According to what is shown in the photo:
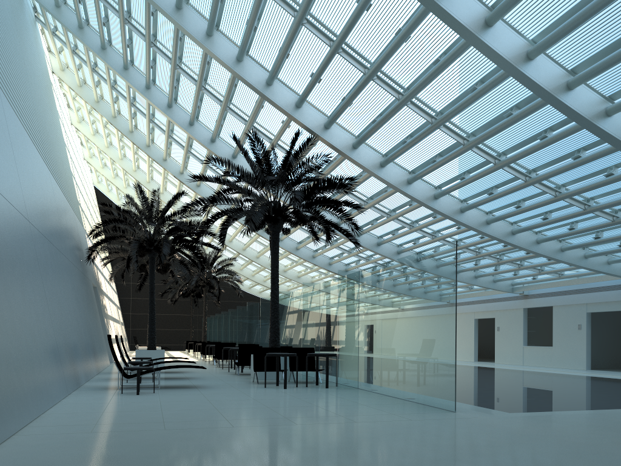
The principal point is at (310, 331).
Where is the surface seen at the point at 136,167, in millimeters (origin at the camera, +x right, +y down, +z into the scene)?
(-9894, -9317, 30003)

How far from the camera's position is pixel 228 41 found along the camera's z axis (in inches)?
553

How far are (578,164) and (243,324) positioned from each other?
55.3 feet

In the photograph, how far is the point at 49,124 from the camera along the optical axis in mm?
17434

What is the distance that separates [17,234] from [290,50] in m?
8.27

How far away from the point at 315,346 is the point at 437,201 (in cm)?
574

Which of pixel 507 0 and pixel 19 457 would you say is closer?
pixel 19 457

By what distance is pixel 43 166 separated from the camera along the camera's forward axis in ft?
44.2

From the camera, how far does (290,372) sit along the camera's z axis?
13.5m

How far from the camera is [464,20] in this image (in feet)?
29.3

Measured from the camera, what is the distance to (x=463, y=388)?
42.1 ft

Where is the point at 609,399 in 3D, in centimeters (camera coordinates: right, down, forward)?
(599, 136, 1060)

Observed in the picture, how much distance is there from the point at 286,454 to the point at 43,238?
852 cm

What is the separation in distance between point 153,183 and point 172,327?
1519 cm

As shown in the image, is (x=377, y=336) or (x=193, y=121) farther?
(x=193, y=121)

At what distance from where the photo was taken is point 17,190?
9.28 meters

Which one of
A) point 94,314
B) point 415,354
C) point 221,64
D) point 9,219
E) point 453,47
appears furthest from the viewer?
point 94,314

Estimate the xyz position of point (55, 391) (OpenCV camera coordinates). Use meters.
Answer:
(-4.22, 0.99, 8.75)

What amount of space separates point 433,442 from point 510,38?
24.6ft

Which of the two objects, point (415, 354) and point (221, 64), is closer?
point (415, 354)

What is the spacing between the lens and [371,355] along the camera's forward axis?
11.2 m

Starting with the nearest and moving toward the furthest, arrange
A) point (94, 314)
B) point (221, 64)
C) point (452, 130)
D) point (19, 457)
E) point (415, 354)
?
point (19, 457) → point (415, 354) → point (452, 130) → point (221, 64) → point (94, 314)

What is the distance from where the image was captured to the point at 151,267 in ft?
63.4
